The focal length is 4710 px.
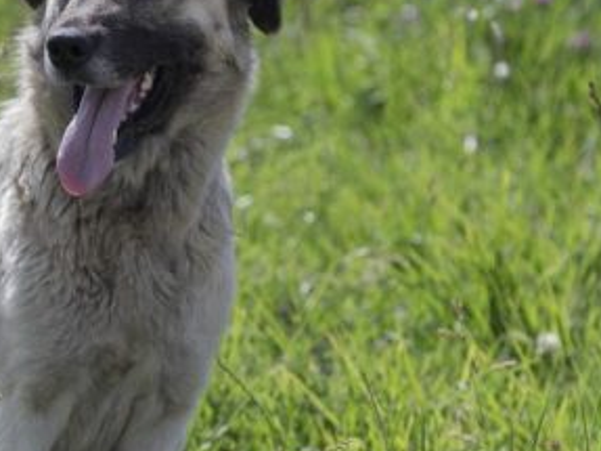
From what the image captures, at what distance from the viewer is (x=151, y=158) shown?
31.8ft

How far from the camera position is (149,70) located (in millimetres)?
9545

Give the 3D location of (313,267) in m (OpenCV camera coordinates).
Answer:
(0.04, 0.12, 13.39)

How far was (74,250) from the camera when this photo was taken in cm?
954

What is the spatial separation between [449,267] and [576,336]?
2.44 ft

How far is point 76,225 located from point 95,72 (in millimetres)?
404

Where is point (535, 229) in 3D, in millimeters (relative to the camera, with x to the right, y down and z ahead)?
(663, 12, 13338)

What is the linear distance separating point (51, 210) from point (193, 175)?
321 millimetres

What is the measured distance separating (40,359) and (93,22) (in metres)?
0.69

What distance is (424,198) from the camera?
13674 millimetres

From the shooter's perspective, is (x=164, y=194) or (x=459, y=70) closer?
(x=164, y=194)

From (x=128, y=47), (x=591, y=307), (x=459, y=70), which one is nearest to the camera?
(x=128, y=47)

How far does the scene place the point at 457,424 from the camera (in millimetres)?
10770

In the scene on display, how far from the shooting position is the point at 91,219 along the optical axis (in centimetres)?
961

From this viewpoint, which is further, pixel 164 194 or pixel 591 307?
pixel 591 307

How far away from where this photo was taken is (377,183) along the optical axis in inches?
560

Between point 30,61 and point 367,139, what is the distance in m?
5.85

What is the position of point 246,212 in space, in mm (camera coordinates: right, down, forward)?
(-164, -38, 14151)

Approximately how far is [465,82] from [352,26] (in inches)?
80.4

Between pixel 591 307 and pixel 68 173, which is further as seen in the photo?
pixel 591 307

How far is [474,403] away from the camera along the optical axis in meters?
10.7

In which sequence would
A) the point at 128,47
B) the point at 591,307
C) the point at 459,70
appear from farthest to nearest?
the point at 459,70 > the point at 591,307 > the point at 128,47

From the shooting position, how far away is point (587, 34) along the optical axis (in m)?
16.8
